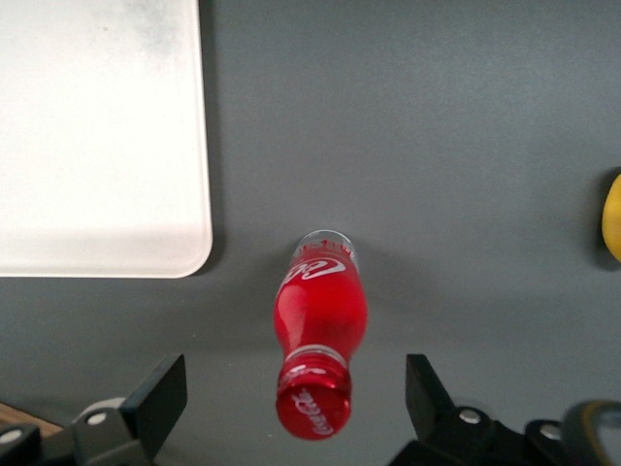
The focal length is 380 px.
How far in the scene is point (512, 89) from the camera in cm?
27.9

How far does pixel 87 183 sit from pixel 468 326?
1.113 feet

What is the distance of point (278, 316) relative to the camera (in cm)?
18.9

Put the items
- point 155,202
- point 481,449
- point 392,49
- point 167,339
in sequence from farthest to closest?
1. point 167,339
2. point 155,202
3. point 392,49
4. point 481,449

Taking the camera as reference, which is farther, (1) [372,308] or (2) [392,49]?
(1) [372,308]

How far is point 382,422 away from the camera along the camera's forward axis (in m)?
0.34

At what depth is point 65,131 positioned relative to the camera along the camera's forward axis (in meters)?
0.29

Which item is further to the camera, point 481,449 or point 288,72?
point 288,72

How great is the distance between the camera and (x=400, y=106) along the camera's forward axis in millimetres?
284

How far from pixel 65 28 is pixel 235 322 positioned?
0.867 feet

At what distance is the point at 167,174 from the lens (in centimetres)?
29.8

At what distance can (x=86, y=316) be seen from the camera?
0.33 m

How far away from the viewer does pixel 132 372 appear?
1.110 ft

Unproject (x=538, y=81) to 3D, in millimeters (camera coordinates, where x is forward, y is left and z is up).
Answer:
(277, -167, 114)

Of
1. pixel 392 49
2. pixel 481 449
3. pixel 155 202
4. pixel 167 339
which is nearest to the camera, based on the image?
pixel 481 449

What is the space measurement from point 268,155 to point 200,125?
5.7cm

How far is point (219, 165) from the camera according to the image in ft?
0.97

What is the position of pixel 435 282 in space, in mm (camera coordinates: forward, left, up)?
(312, -100, -42)

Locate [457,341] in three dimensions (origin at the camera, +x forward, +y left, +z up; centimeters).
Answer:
(32.3, -12.4, -9.4)

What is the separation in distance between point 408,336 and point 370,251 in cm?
8.4

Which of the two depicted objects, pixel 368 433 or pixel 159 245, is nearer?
pixel 159 245

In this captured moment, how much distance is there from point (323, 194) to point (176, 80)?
143mm

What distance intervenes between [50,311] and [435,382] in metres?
0.35
